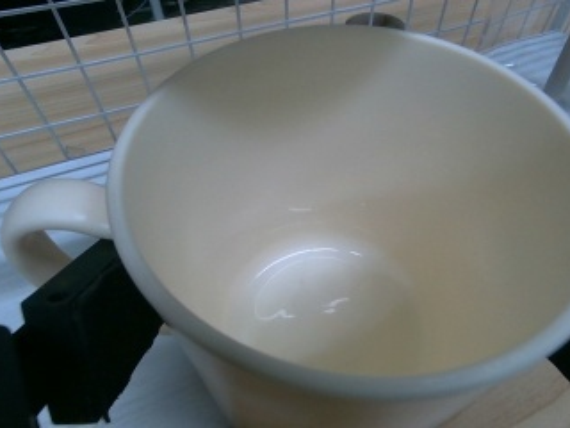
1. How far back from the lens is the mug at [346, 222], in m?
0.132 m
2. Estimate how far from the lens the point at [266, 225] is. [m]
0.126 m
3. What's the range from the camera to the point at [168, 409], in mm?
128 mm
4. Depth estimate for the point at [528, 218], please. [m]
0.083 m
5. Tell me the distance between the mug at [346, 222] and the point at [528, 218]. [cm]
5.9 cm
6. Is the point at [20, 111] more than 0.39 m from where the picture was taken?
No
